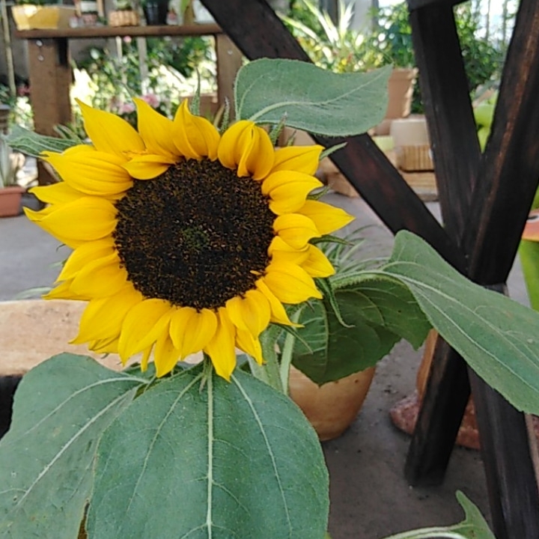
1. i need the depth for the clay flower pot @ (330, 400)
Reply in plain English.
From the lens, the clay flower pot @ (330, 400) is about 257.6 cm away.
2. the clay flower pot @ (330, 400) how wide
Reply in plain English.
Side to side, the width of the clay flower pot @ (330, 400) is about 16.5 cm.
